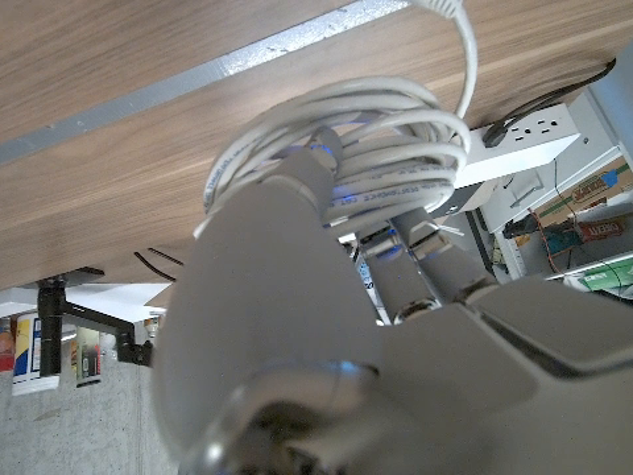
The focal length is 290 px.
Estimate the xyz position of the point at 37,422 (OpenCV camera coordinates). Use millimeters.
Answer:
(-980, 598, 907)

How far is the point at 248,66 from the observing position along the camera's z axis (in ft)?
0.794

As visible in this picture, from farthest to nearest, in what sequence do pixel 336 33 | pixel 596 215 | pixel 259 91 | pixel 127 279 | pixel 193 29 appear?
pixel 596 215 > pixel 127 279 > pixel 259 91 > pixel 336 33 > pixel 193 29

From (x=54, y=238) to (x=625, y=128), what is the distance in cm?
167.6

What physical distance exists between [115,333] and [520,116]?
91.8 cm

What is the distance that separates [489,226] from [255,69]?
2.125 m

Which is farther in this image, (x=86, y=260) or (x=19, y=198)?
(x=86, y=260)

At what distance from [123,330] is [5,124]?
0.642 metres

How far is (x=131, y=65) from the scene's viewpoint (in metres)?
0.214

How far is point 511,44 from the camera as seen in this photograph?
0.984ft

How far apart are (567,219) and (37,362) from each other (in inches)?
86.04

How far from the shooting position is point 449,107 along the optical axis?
360 mm

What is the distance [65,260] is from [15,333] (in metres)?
0.603

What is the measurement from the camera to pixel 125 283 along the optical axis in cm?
73.7

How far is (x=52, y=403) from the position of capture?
97.2cm

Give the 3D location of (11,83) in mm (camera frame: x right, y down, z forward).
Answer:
(-226, -104, 200)

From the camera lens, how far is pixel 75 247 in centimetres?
43.5

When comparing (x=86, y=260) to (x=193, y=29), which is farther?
(x=86, y=260)

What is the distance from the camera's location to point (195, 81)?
24.0 cm

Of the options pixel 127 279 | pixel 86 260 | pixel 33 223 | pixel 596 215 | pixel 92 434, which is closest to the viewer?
pixel 33 223

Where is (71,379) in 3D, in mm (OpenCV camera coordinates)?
(-991, 527, 1067)

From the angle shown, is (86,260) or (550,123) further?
(86,260)

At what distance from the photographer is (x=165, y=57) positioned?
0.216 m
